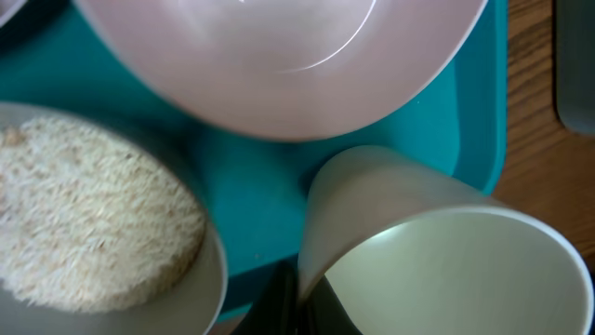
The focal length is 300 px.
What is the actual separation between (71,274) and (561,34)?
260 millimetres

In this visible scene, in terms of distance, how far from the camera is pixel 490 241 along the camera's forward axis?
0.114 m

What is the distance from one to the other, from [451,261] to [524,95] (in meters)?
0.100

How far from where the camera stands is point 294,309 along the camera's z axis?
0.236 feet

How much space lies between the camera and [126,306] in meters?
0.148

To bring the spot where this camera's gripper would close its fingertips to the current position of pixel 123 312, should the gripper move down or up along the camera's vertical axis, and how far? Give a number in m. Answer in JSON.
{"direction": "down", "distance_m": 0.037}

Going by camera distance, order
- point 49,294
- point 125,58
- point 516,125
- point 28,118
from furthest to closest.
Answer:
point 516,125 → point 49,294 → point 28,118 → point 125,58

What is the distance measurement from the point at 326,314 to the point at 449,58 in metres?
0.090

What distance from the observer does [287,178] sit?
0.508 ft

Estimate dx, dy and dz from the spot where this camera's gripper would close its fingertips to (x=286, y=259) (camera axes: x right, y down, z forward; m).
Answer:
(-0.006, 0.018, 0.079)

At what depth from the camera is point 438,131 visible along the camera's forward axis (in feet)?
0.521

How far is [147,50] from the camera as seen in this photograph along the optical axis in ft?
0.286

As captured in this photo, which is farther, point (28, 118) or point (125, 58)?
point (28, 118)

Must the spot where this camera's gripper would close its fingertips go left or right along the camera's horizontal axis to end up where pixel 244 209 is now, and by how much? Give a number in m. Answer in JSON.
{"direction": "left", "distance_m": 0.027}

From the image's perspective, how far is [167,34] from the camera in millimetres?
97

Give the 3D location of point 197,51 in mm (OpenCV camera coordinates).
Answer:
(-36, -42, 108)

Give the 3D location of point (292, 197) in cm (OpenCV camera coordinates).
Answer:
(-0.3, 1.5, 16.0)

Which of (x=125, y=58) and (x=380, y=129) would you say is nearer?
(x=125, y=58)

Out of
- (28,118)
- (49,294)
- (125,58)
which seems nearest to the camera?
(125,58)

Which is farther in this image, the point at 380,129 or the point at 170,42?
the point at 380,129

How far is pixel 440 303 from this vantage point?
0.428ft

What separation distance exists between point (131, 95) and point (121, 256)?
7.3cm

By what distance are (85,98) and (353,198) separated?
11.8 centimetres

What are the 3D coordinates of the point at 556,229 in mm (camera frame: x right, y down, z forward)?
(172, 41, 200)

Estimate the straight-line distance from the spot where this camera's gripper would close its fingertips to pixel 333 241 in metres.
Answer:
0.018

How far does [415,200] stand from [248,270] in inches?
4.53

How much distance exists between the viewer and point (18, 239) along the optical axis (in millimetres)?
126
